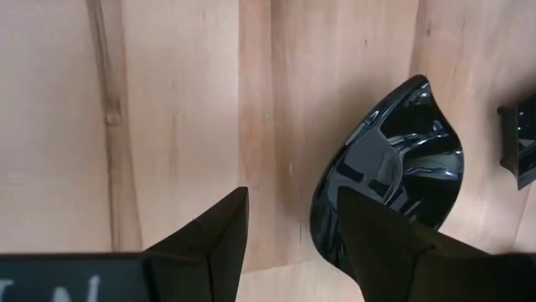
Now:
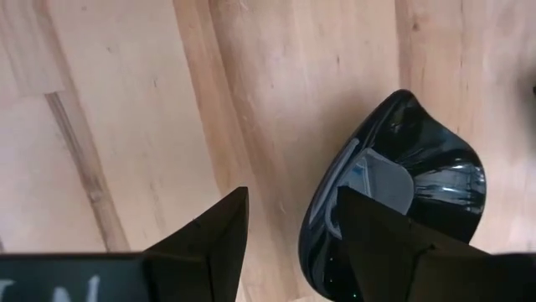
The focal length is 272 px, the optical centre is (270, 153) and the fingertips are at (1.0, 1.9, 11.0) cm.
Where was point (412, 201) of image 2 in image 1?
[401, 179]
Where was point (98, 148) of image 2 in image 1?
[128, 68]
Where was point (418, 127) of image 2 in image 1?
[425, 114]
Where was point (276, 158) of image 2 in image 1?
[297, 118]
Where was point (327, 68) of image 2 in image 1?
[355, 47]
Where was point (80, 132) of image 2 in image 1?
[114, 45]
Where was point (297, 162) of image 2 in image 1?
[314, 128]
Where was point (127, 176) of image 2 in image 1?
[152, 105]
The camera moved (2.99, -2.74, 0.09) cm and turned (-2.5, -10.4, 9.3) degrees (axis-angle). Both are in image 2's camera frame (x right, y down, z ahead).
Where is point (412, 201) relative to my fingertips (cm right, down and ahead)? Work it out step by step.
In image 1: (401, 179)
Lens distortion: small
Corrected for the turn = (401, 179) rotated by (2.5, 10.4, -9.3) degrees = (470, 141)
Disparity in y = 141 - 201 = -60 px
Pixels from centre = 141 - 153 = -12 px
Depth = (focal length * move down - pixels from centre * move ahead) / disparity = (272 * (-2.74) - (-12) * 0.09) / (-60) = (-745.28 - (-1.08)) / (-60) = -744.2 / (-60) = 12.4 cm
Right of the camera = (x - centre x) * depth / focal length = (412 - 270) * 12.4 / 272 = 6.5 cm
Down from the camera = (y - centre y) * depth / focal length = (201 - 153) * 12.4 / 272 = 2.2 cm
Offset = (right, down, depth) - fingertips = (6.5, 2.2, 12.4) - (1.0, 1.9, 11.0) = (5.5, 0.3, 1.4) cm
Between the fingers? no
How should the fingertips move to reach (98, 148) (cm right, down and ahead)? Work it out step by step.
In image 1: (128, 68)
Lens distortion: small
Corrected for the turn = (128, 68) rotated by (2.5, 10.4, -9.3) degrees = (173, 81)
Disparity in x = 173 - 98 = 75 px
Pixels from centre = 173 - 270 = -97 px
Depth = (focal length * move right - pixels from centre * move ahead) / disparity = (272 * 2.99 - (-97) * 0.09) / 75 = (813.28 - (-8.73)) / 75 = 822.01 / 75 = 11.0 cm
Right of the camera = (x - centre x) * depth / focal length = (98 - 270) * 11.0 / 272 = -7.0 cm
Down from the camera = (y - centre y) * depth / focal length = (148 - 153) * 11.0 / 272 = -0.2 cm
Offset = (right, down, depth) - fingertips = (-7.0, -0.2, 11.0) - (1.0, 1.9, 11.0) = (-8.0, -2.1, 0.0) cm
Between the fingers? no
